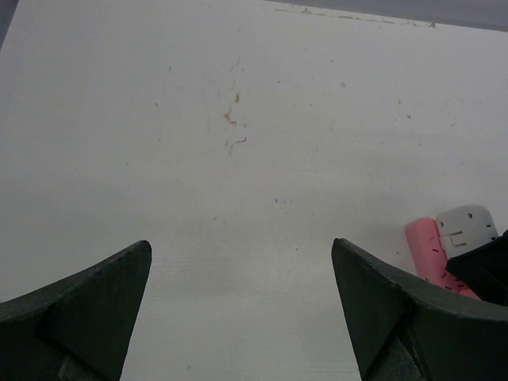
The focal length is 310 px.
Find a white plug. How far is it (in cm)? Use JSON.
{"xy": [466, 228], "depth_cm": 32.3}
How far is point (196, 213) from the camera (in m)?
0.357
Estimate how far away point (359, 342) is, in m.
0.111
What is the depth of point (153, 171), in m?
0.368
